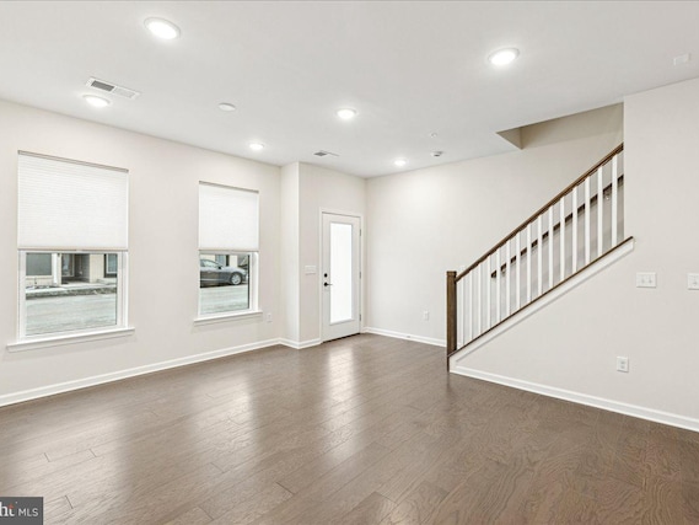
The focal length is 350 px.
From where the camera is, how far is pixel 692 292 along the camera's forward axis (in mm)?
2807

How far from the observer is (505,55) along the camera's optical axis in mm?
2491

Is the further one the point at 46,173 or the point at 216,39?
the point at 46,173

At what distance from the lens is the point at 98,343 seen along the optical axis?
12.5ft

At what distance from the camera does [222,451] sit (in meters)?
2.51

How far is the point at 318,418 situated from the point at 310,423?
0.11m

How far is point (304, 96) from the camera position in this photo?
10.4ft

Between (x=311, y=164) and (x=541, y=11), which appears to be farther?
(x=311, y=164)

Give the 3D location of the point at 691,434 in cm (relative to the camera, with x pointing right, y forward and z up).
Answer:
(264, 272, -133)

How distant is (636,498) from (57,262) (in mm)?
5066

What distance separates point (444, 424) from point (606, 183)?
9.83 feet

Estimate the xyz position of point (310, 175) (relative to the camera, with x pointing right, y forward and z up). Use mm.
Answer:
(-605, 5481, 1345)

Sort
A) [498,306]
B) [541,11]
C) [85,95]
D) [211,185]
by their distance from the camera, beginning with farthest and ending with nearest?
[211,185]
[498,306]
[85,95]
[541,11]

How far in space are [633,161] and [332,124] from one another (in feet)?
9.27

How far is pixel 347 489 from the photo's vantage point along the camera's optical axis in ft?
6.87

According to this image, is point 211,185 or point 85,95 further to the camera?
point 211,185

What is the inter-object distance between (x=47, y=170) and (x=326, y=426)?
3.63 metres

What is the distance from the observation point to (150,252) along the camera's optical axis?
419 cm

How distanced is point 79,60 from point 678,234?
4804mm

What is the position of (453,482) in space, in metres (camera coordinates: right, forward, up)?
(0.64, 2.15, -1.34)

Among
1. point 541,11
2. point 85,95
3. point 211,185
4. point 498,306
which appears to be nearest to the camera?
point 541,11

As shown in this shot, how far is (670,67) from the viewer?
8.64 ft

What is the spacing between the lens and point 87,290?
12.6 feet
